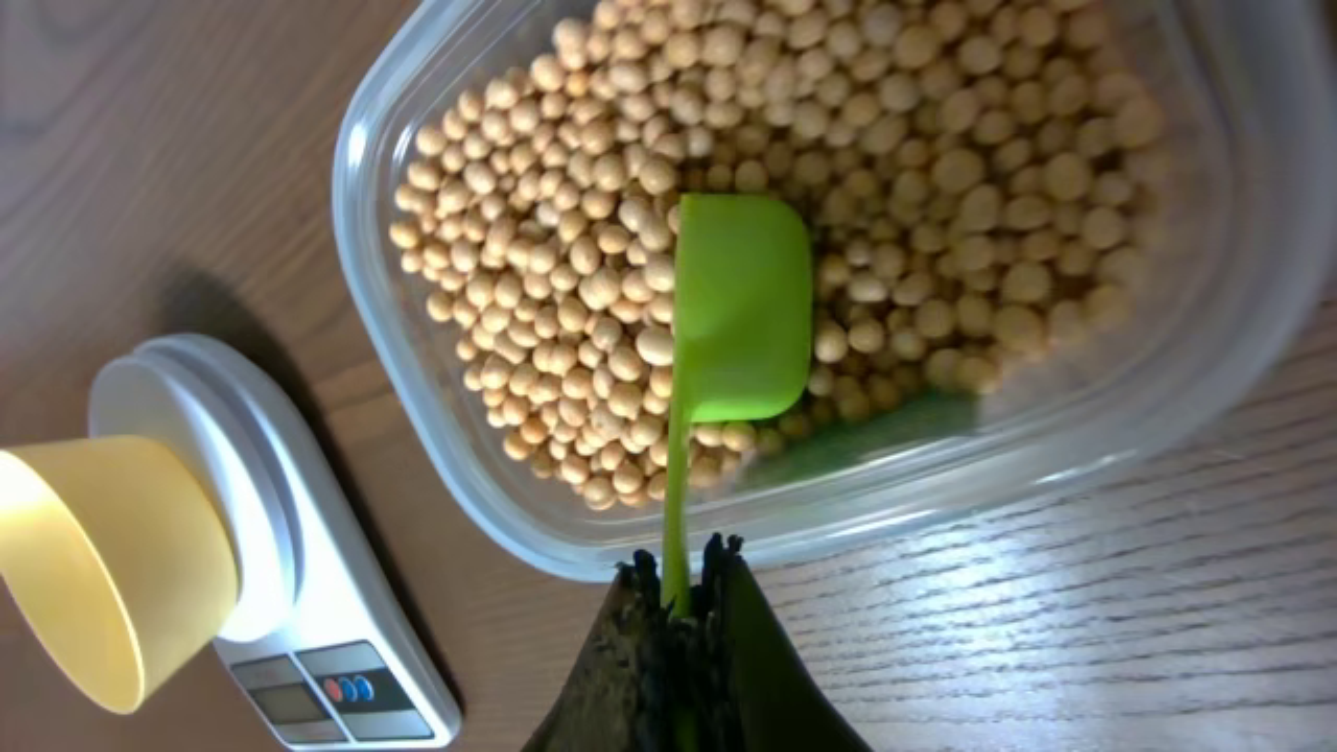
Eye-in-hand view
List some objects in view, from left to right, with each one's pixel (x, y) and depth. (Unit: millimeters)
yellow cup: [113, 554], 243 mm
white digital kitchen scale: [316, 638], 309 mm
clear plastic container: [1244, 251], 79 mm

